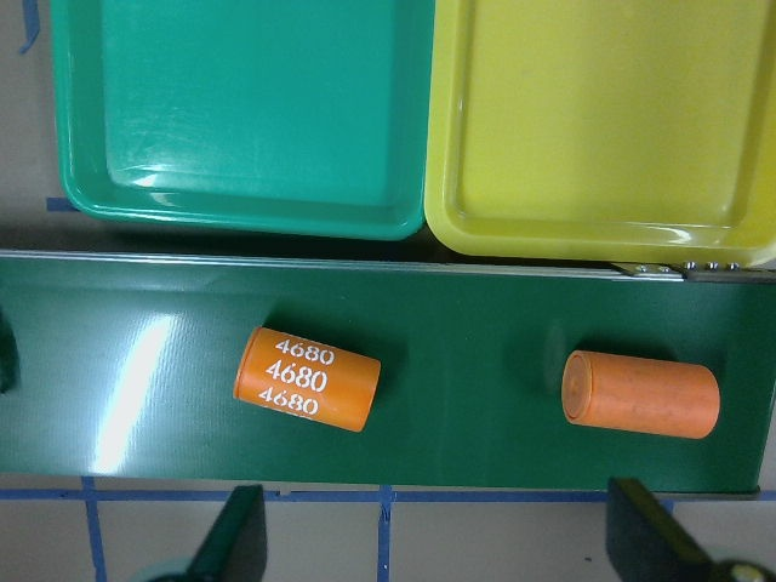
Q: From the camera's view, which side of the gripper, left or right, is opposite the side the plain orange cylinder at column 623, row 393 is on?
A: left
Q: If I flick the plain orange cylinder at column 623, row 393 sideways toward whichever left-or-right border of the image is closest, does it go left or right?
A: right
